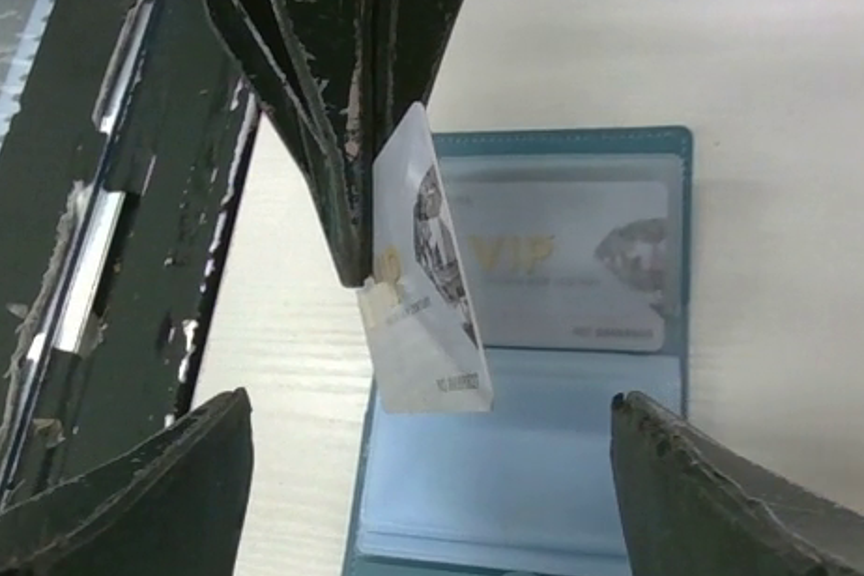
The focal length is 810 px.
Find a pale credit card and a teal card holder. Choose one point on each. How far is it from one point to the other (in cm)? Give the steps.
Pale credit card: at (565, 247), depth: about 26.2 cm
Teal card holder: at (483, 522), depth: about 24.4 cm
Difference across the image: about 8.9 cm
Depth difference = 26.2 - 24.4 = 1.8 cm
Distance = sqrt(difference across the image^2 + depth difference^2) = sqrt(8.9^2 + 1.8^2) = 9.1 cm
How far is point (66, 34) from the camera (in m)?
0.367
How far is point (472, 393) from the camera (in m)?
0.148
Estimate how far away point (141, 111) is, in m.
0.345
